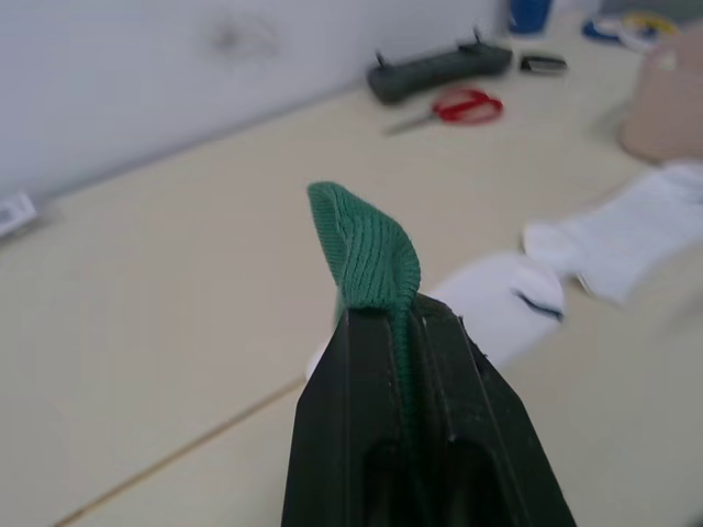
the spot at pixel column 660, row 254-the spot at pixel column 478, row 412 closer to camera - the spot at pixel column 478, row 412
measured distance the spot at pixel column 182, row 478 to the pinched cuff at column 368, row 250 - 27 centimetres
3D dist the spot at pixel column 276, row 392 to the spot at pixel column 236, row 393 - 3 centimetres
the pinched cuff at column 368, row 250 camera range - 9 centimetres
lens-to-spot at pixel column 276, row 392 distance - 32 centimetres
